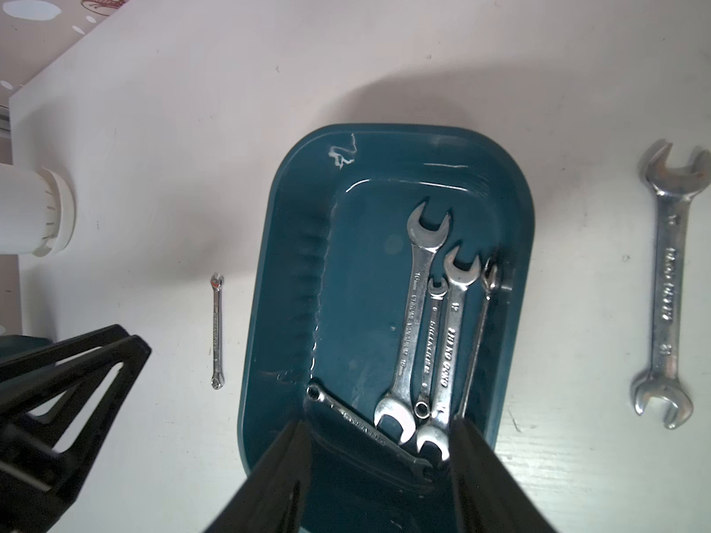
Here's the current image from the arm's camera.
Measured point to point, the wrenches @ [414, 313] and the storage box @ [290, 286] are 0.097 m apart.
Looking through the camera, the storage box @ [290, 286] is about 0.234 m away.
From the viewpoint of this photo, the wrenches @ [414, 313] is 0.229 m away.
